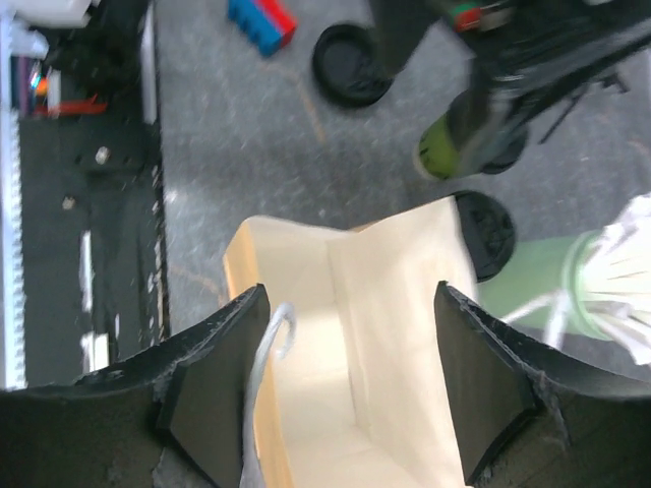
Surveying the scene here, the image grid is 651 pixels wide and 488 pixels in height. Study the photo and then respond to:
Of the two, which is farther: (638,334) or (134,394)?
(638,334)

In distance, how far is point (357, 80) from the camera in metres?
0.483

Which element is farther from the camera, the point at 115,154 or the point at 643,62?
the point at 643,62

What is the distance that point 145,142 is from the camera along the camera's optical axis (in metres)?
0.443

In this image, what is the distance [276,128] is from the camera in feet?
1.587

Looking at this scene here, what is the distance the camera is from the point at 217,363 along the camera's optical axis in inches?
3.75

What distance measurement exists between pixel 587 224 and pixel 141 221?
0.563m

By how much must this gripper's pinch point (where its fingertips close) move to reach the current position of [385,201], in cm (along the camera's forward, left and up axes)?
(36.1, -6.1, 6.6)

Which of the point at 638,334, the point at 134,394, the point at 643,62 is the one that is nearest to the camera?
the point at 134,394

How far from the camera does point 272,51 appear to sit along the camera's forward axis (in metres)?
0.476

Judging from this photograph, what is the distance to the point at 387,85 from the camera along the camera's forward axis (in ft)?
1.601

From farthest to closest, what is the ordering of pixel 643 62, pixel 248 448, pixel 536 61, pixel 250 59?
pixel 643 62 > pixel 250 59 > pixel 536 61 > pixel 248 448

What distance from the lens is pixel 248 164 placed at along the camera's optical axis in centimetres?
47.4

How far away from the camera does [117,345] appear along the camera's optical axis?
1.403 feet

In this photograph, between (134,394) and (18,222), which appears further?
(18,222)

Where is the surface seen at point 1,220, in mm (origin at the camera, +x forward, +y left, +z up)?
(410, 288, 21)

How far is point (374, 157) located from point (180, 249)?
237 mm

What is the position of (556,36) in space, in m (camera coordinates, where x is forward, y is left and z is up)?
(0.153, -0.084, 0.076)

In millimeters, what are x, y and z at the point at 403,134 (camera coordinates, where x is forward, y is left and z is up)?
(523, -94, 131)

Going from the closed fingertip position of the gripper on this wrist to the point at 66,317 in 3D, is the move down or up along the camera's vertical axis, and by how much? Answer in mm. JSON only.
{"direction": "down", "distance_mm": 50}

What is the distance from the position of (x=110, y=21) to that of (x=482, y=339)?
1.098 ft

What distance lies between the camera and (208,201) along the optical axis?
46.0 centimetres

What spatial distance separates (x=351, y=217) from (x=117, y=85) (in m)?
0.263

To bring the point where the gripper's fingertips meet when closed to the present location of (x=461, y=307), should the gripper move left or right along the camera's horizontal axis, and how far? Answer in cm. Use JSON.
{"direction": "right", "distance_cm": 2.8}

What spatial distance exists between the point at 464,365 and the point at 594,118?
2.121 ft

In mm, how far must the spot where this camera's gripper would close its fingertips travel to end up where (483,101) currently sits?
90

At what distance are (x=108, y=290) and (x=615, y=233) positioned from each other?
0.453m
